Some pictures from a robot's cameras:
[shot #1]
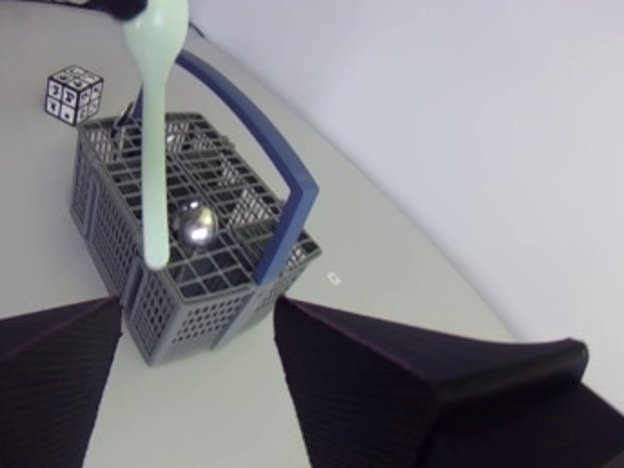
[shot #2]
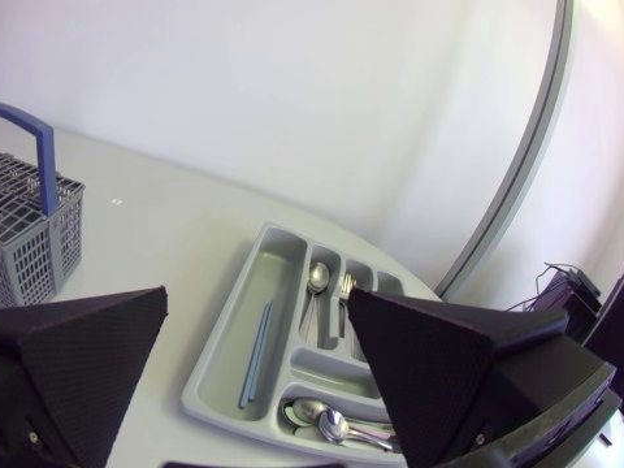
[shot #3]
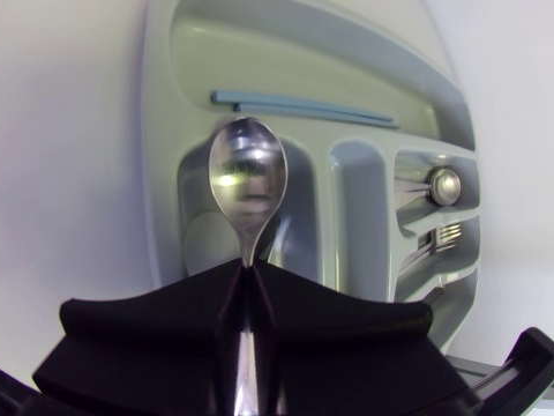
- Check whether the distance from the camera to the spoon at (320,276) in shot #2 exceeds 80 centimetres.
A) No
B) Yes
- A)
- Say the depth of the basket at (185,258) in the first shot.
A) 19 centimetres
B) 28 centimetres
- B)
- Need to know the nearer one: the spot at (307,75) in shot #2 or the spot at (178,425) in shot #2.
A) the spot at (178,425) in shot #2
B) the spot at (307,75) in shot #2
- A)
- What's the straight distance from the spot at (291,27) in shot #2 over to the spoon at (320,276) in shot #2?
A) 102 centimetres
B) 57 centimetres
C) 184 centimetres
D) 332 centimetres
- B)
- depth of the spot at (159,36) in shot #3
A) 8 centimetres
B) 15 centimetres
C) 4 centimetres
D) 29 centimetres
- A)
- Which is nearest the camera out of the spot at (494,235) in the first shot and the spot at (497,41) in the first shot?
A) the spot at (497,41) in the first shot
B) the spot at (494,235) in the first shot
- A)
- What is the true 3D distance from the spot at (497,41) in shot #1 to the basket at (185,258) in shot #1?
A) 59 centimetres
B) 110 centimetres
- A)
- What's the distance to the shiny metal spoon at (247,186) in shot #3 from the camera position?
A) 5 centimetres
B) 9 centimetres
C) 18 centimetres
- B)
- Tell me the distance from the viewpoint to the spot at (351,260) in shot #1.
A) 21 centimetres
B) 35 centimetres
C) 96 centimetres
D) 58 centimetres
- D)
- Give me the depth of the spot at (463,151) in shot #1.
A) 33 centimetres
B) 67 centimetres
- B)
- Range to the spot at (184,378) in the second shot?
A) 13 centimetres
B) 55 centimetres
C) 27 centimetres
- C)
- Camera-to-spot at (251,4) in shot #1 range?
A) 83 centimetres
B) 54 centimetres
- A)
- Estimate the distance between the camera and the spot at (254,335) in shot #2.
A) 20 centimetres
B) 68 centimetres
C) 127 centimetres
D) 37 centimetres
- D)
